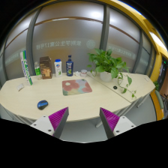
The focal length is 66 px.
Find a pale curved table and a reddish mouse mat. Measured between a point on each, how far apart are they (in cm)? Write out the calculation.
Pale curved table: at (79, 105), depth: about 44.9 cm
Reddish mouse mat: at (76, 87), depth: about 60.1 cm
Difference across the image: about 12.4 cm
Depth difference = 60.1 - 44.9 = 15.2 cm
Straight-line distance = sqrt(difference across the image^2 + depth difference^2) = sqrt(12.4^2 + 15.2^2) = 19.6 cm
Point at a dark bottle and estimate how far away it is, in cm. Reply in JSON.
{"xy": [70, 66], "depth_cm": 66.6}
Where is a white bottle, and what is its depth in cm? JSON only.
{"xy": [58, 67], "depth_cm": 63.6}
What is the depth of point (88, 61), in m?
0.890
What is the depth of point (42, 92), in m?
0.492
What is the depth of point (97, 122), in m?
1.045
